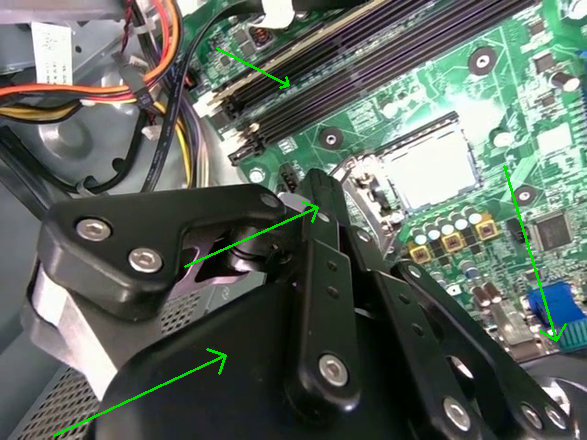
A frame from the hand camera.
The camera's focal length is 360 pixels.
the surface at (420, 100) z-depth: 171 millimetres
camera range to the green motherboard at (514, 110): 169 millimetres
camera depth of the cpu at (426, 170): 181 millimetres
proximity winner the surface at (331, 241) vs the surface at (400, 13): the surface at (331, 241)
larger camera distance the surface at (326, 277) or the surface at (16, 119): the surface at (16, 119)
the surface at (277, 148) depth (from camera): 189 millimetres
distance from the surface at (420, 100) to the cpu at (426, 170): 34 millimetres
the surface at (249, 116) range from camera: 176 millimetres
